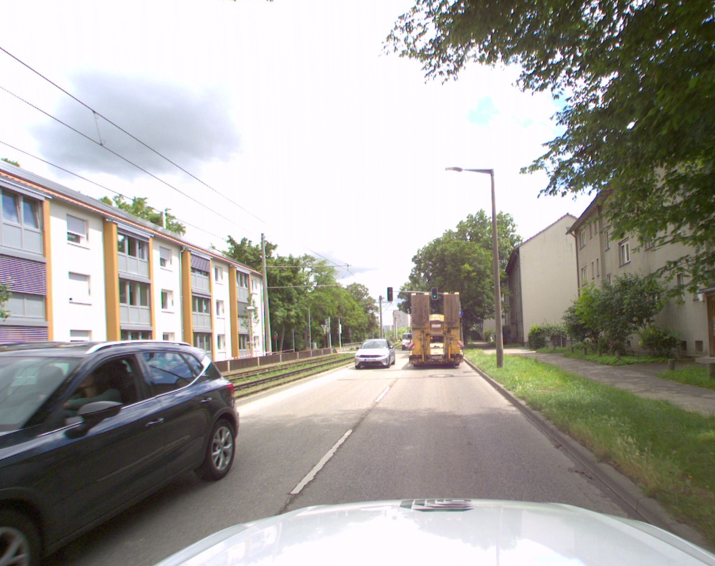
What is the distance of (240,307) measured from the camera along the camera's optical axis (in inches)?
1521

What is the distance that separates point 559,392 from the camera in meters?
8.38

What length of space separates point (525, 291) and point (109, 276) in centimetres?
3224

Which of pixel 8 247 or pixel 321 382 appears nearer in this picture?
pixel 321 382

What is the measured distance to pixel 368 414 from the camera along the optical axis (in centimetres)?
837

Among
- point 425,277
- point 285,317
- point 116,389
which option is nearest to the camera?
point 116,389

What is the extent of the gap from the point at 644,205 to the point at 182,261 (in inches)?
1227

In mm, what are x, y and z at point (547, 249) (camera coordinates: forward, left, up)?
(39835, -18289, 3254)

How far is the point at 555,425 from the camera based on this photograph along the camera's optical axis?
5.96 m

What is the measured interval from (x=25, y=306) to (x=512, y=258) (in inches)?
1556

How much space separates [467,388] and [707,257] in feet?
28.2

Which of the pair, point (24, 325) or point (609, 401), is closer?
point (609, 401)

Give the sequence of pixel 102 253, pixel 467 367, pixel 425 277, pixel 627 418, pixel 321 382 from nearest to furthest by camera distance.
pixel 627 418, pixel 321 382, pixel 467 367, pixel 102 253, pixel 425 277

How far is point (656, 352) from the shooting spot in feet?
48.3

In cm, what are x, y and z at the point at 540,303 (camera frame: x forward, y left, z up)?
(3939, -1757, -187)

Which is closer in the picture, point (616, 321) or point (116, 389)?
point (116, 389)

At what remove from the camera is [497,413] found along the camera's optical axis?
780 cm

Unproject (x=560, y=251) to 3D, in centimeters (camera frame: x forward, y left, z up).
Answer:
(3948, -1939, 306)

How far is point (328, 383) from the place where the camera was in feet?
49.3

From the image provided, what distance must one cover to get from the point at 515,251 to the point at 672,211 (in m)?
40.6

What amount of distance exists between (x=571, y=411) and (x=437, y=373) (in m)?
10.7

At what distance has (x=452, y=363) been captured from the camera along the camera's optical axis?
2058 cm

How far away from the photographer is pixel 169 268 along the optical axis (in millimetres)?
30601
